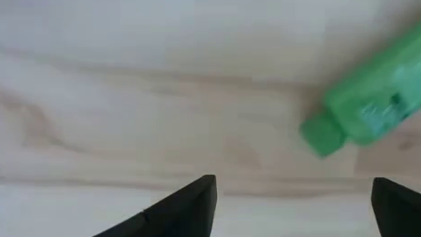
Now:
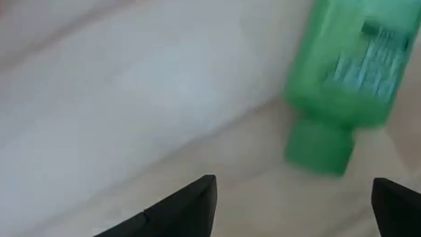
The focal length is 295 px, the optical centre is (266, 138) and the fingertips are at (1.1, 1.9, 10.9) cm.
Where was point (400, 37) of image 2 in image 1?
[404, 111]
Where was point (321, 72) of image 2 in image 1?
[352, 101]
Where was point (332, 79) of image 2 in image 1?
[360, 110]
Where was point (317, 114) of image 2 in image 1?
[332, 119]
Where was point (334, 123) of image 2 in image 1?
[339, 130]
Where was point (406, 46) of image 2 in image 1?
[403, 118]
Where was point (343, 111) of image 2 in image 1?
[350, 129]
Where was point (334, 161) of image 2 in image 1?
[325, 148]
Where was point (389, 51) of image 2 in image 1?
[395, 115]
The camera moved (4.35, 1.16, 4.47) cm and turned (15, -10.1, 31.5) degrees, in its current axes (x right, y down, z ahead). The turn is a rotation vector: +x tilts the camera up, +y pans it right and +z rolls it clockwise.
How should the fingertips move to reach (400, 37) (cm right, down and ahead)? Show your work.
Match in image 1: (404, 111)
Lens distortion: small
Without the rotation = (404, 111) rotated by (-15, 10.1, -31.5) degrees = (450, 98)
Shift in y = 98 - 37 = 61 px
Pixels from centre = 98 - 138 = -40 px
Depth = (focal length · move down - pixels from centre · move ahead) / shift = (295 · 1.16 - (-40) · 4.47) / 61 = (342.2 - (-178.8)) / 61 = 521 / 61 = 8.5 cm
Right of the camera = (x - centre x) · depth / focal length = (400 - 266) · 8.5 / 295 = 3.9 cm
Down from the camera = (y - centre y) · depth / focal length = (37 - 138) · 8.5 / 295 = -2.9 cm
From the fingertips = (right, down, depth) - fingertips = (3.9, -2.9, 8.5) - (1.1, 1.9, 10.9) = (2.8, -4.8, -2.4) cm
Is that point where the fingertips would close? no
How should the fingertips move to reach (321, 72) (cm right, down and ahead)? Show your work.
Match in image 1: (352, 101)
Lens distortion: small
Without the rotation = (352, 101) rotated by (-15, 10.1, -31.5) degrees = (394, 119)
Shift in x = 394 - 321 = 73 px
Pixels from centre = 394 - 266 = 128 px
Depth = (focal length · move right - pixels from centre · move ahead) / shift = (295 · 4.35 - 128 · 4.47) / 73 = (1283.25 - 572.16) / 73 = 711.09 / 73 = 9.7 cm
Right of the camera = (x - centre x) · depth / focal length = (321 - 266) · 9.7 / 295 = 1.8 cm
Down from the camera = (y - centre y) · depth / focal length = (72 - 138) · 9.7 / 295 = -2.2 cm
From the fingertips = (right, down, depth) - fingertips = (1.8, -2.2, 9.7) - (1.1, 1.9, 10.9) = (0.7, -4.1, -1.2) cm
Is that point where the fingertips would close? no
